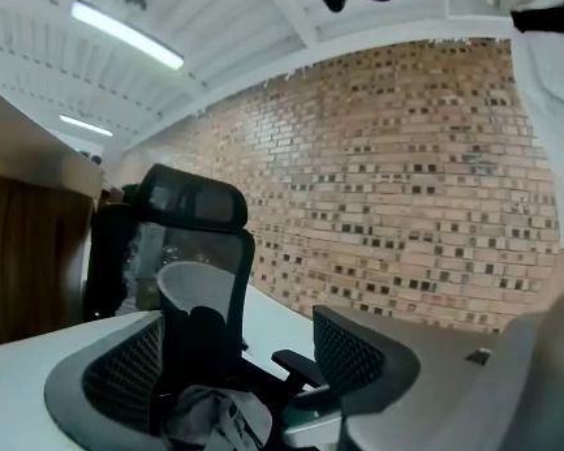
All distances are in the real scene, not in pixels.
Straight-line distance, the spot at (x=311, y=202) to the spot at (x=360, y=231): 13.9 inches.
Of the spot at (x=311, y=202) and the spot at (x=403, y=187), the lower depth value goes to the spot at (x=403, y=187).
Measured in 3D, the distance from the spot at (x=284, y=82) to the spot at (x=403, y=187) is 52.3 inches.
The distance between the lens and the spot at (x=228, y=119) is 72.8 inches.
